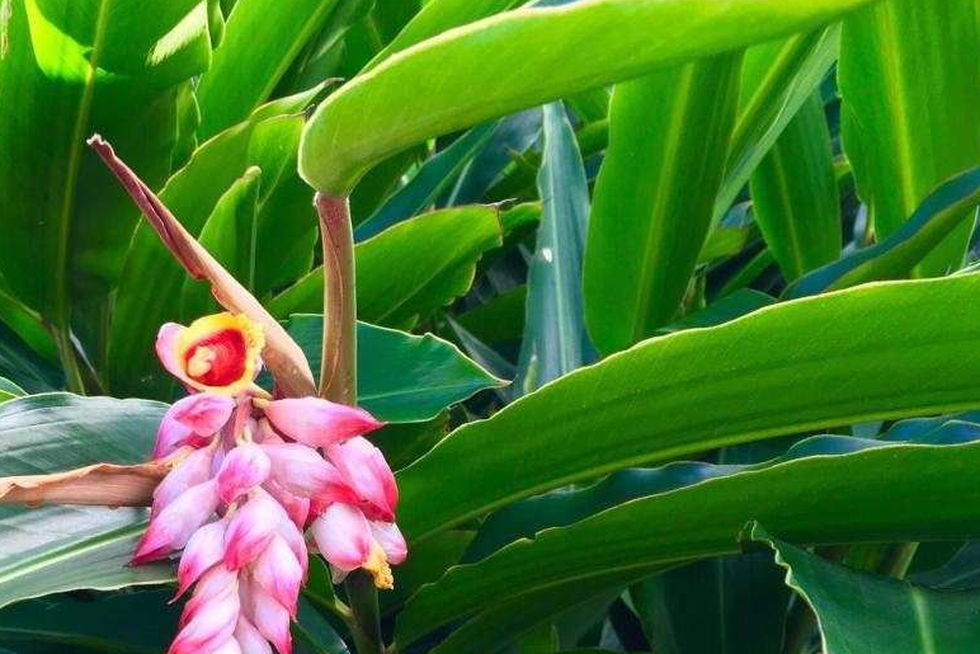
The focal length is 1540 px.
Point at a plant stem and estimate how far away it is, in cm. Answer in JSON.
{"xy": [338, 300], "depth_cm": 53.0}
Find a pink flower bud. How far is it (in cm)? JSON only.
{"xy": [317, 420], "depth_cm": 52.1}
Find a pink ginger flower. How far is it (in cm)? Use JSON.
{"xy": [240, 565], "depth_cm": 51.7}
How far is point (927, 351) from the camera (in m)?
0.565
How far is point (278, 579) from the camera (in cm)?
52.1
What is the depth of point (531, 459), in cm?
66.2
